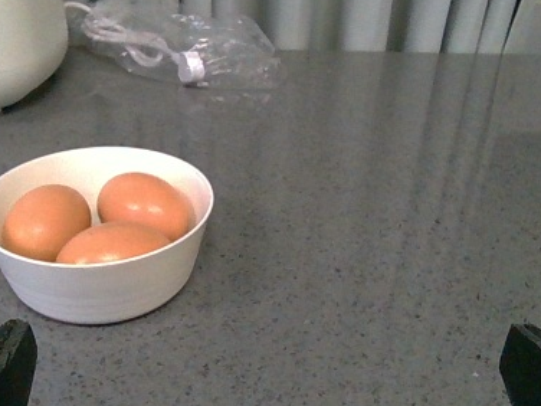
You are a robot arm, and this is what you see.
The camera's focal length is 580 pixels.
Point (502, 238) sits 37 cm from the camera.
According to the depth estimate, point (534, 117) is 56 cm from the camera.
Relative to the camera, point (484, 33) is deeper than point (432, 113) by 20 cm.
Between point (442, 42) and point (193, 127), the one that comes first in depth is point (193, 127).
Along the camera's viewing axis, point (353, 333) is 28 cm out.
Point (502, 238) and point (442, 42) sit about 47 cm from each other.
